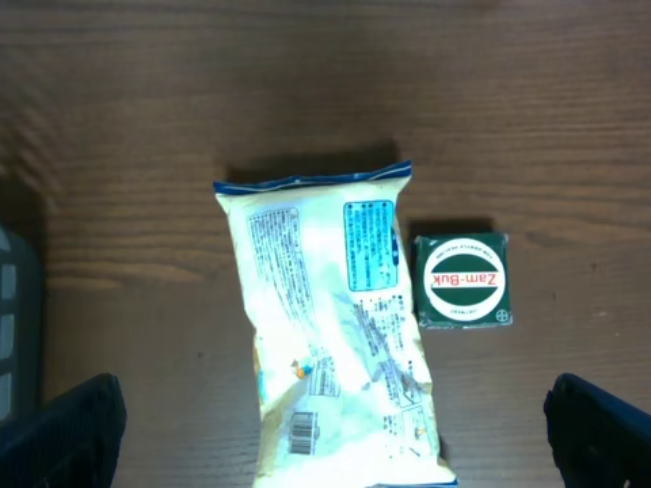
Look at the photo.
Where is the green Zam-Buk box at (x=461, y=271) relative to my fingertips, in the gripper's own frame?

3.5 inches to the right, 3.0 inches down, 7.4 inches forward.

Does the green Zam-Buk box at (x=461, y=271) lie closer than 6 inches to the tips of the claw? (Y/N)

N.

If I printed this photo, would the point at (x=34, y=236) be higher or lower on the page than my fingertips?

Higher.

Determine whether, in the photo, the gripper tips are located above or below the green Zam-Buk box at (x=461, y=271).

Below.

